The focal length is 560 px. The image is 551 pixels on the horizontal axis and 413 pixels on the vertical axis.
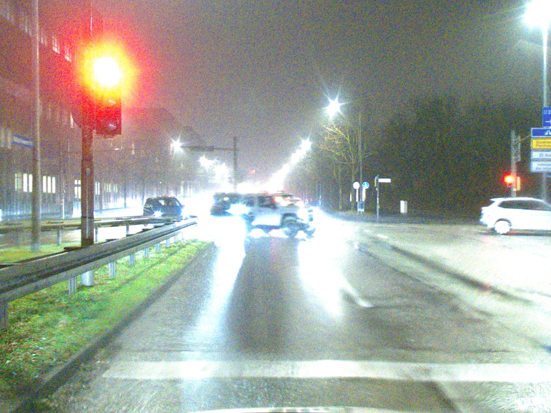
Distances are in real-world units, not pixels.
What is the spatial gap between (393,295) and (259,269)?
3987 mm

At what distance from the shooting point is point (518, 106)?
26.0 meters

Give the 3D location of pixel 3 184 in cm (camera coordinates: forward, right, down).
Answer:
(5093, -2471, -185)

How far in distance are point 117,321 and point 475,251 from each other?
41.8 feet

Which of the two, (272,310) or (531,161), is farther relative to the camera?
(531,161)

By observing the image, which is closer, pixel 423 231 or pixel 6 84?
pixel 423 231

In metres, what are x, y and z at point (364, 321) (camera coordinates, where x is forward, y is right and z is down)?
(7.29, 1.17, 1.44)

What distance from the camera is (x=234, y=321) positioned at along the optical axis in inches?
292

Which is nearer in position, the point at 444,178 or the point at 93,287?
the point at 93,287

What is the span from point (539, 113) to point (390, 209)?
37.1 metres

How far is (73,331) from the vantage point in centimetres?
569

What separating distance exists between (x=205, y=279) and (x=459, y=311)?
495 centimetres

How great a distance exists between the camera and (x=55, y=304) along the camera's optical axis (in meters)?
6.97

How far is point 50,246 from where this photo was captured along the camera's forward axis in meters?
15.2

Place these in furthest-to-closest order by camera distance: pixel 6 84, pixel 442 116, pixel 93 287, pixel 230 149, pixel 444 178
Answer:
pixel 442 116 → pixel 444 178 → pixel 6 84 → pixel 230 149 → pixel 93 287

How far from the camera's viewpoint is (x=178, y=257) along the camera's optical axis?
12.7 metres

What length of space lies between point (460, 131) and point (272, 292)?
49.8 metres

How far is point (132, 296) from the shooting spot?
307 inches

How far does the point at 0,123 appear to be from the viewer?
50.1 metres

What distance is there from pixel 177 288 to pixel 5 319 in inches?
161

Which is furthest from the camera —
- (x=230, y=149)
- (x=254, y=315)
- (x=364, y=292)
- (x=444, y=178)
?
(x=444, y=178)

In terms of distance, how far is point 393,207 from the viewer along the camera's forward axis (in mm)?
64862

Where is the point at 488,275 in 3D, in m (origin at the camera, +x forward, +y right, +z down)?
(11.53, 4.44, 1.38)
